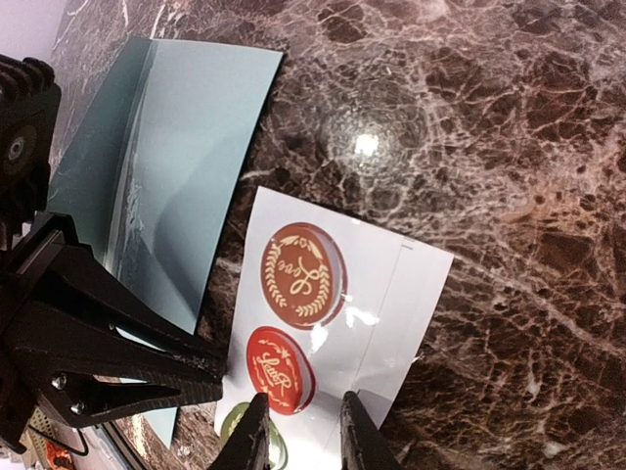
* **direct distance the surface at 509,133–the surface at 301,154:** 60 mm
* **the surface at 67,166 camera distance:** 143 mm
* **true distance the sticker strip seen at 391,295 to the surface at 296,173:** 46 mm
